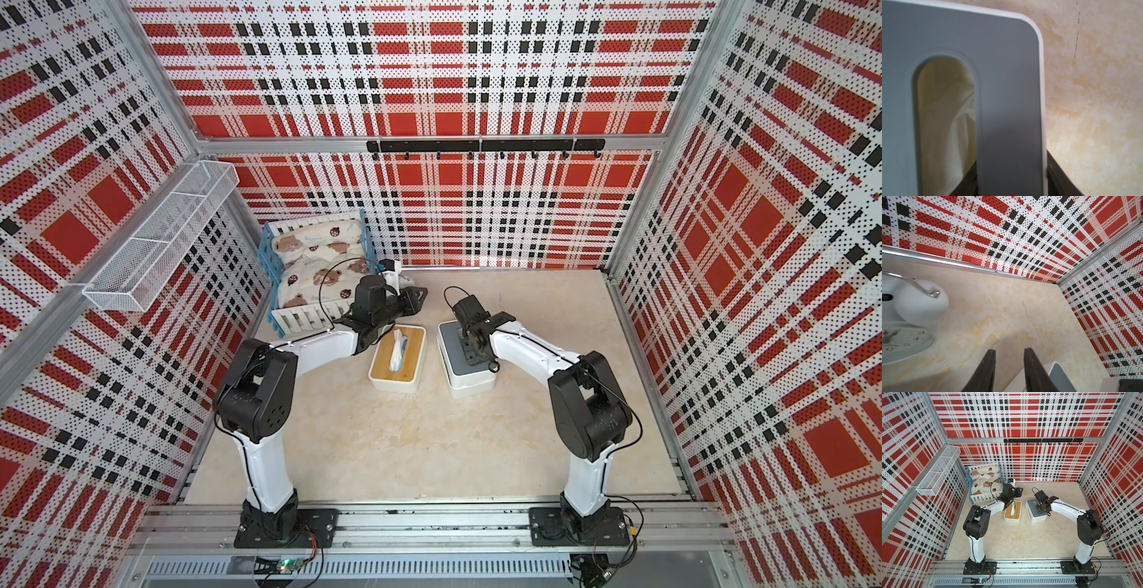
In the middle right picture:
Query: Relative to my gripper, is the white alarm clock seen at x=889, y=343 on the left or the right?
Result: Left.
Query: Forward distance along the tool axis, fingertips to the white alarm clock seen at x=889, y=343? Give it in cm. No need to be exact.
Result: 3cm.
